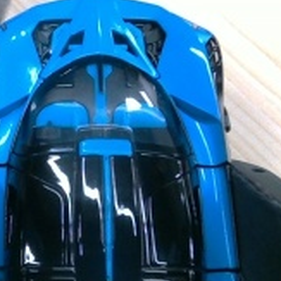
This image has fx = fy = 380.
Tell me how far into the scene the toy car at (x=105, y=197) sits, measured from the camera. Answer: 77 mm
Point (x=138, y=256) is how far from the camera? Answer: 76 mm
How far is point (x=130, y=263) from me, looking through this camera? Answer: 75 mm
Please report the distance between the lens and point (x=188, y=237). Answer: 82 mm
How far apart are point (x=56, y=45) and the toy car at (x=105, y=197) in real space, point to point? Answer: 40 mm
